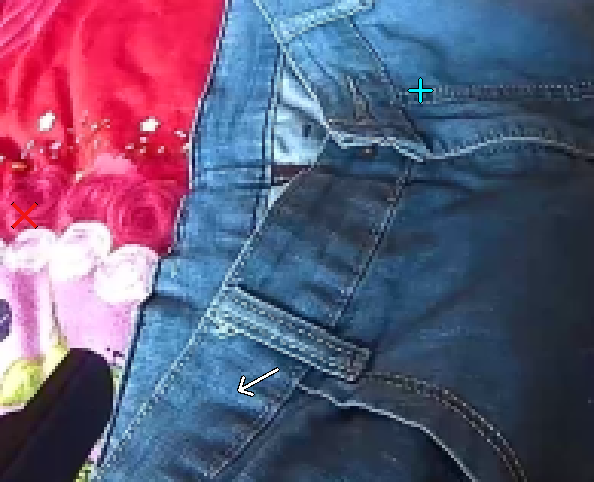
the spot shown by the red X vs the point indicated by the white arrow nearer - the point indicated by the white arrow
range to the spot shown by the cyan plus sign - 23.6 cm
